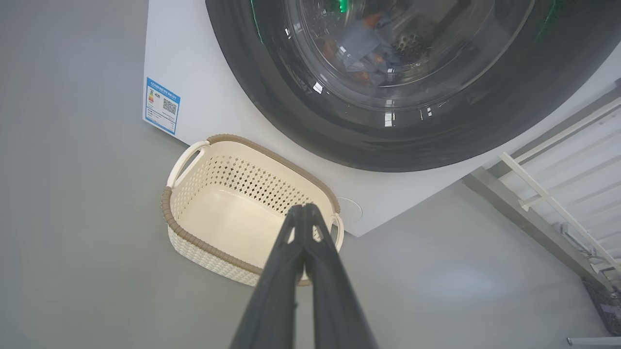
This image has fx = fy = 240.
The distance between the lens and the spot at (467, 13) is 28.7 cm.
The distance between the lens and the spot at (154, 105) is 44.7 cm.
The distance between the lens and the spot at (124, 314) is 31.3 cm.
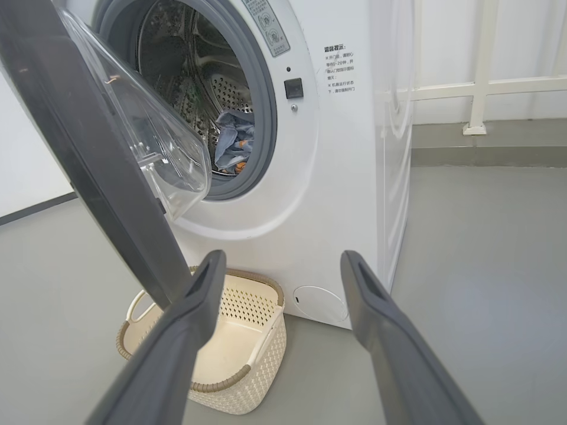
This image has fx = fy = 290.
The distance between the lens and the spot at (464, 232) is 70.6 cm.
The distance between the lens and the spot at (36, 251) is 111.9 cm.
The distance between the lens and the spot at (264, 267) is 52.2 cm.
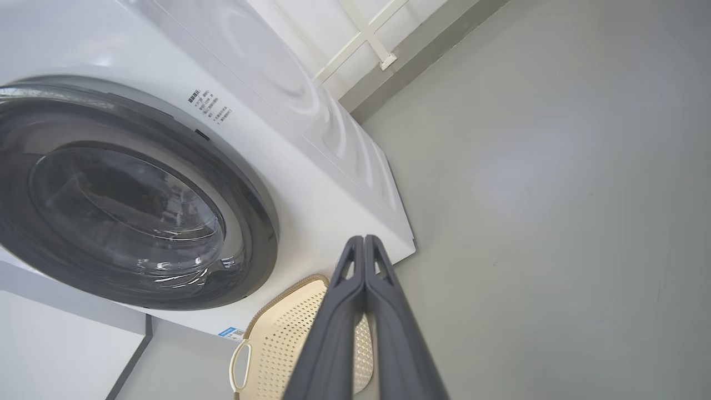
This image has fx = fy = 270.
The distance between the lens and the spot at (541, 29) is 70.4 cm.
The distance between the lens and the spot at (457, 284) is 46.8 cm.
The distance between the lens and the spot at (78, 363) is 122.1 cm.
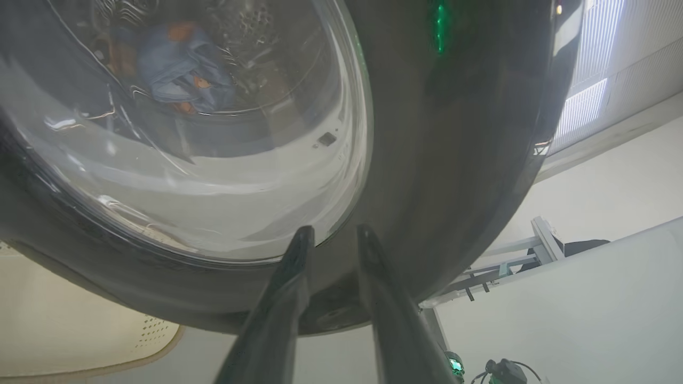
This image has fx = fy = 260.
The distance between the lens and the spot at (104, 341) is 41.1 cm.
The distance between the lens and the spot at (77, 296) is 41.6 cm.
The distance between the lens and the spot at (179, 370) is 47.0 cm.
